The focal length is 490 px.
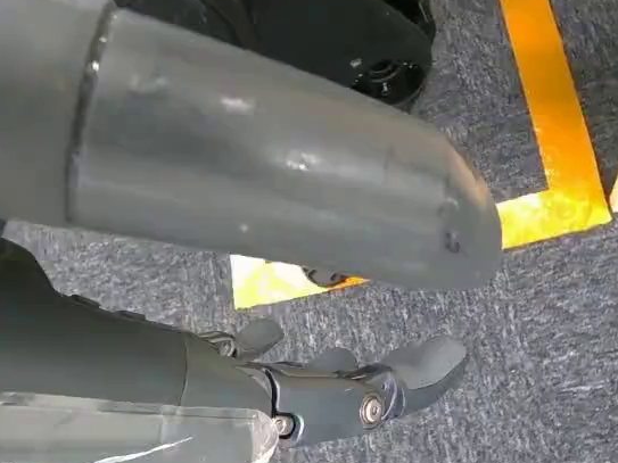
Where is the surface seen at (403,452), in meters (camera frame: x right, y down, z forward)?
(0.122, 0.284, 0.627)

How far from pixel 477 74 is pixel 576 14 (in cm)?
15.3

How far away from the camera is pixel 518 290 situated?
23.96 inches

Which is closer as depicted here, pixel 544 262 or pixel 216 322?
pixel 544 262

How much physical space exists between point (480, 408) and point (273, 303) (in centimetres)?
32.9

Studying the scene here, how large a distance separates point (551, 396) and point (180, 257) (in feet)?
1.98

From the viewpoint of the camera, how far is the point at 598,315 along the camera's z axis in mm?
563

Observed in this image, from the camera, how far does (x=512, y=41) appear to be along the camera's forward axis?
690 millimetres

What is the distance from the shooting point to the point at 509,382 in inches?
23.24

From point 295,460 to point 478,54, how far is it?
0.64 meters

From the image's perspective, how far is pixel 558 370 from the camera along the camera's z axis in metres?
0.57

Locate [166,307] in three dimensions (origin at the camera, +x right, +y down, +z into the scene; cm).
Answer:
(-23.7, 12.8, 83.9)

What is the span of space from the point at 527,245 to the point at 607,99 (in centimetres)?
22.0

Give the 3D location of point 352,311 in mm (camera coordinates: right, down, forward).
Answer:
(62, 113, 699)

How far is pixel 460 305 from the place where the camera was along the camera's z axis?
63.6cm

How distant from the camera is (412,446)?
62.4 centimetres

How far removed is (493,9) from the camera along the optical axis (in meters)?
0.71

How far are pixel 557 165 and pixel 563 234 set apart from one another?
0.308ft

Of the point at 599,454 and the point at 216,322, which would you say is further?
the point at 216,322

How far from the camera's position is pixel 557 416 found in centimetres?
56.0
